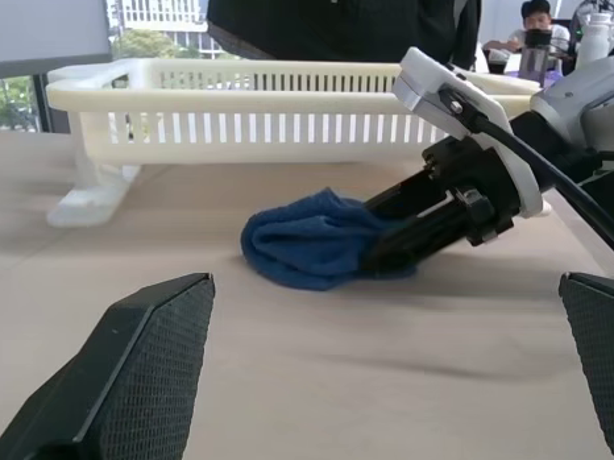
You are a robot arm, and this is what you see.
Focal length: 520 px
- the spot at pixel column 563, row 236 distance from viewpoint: 13.5in
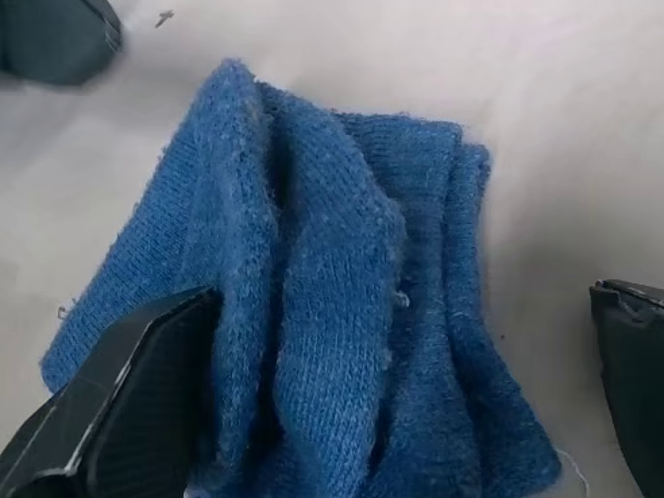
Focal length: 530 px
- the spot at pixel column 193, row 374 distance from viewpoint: 3.3in
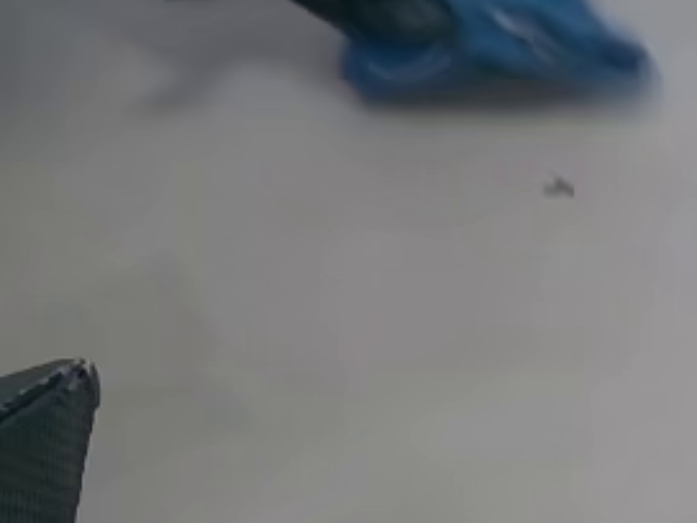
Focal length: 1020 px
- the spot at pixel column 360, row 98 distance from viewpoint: 11.5in
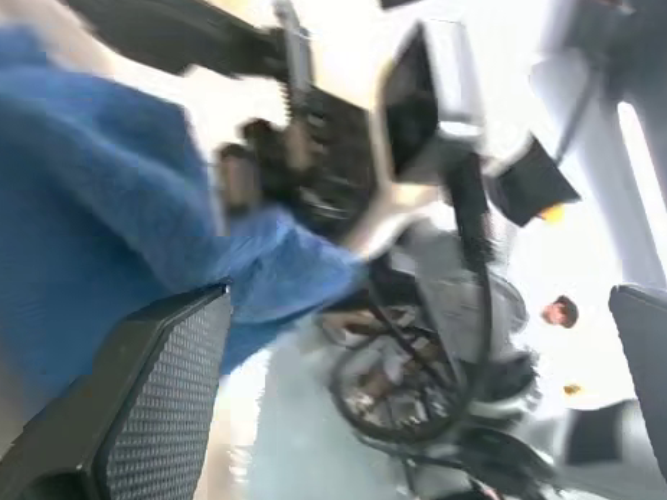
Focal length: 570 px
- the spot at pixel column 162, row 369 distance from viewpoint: 2.8in
